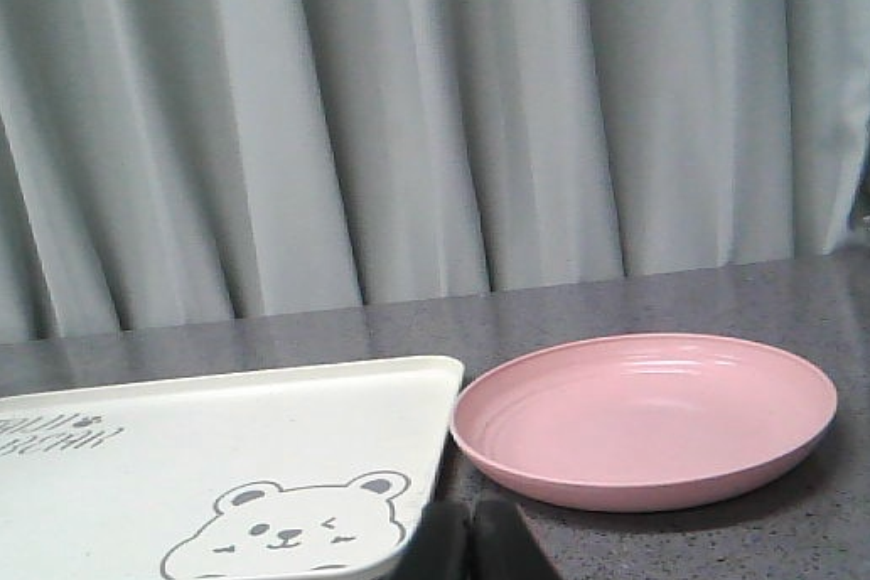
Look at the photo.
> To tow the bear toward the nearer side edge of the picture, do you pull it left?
yes
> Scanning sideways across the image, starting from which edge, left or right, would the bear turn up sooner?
left
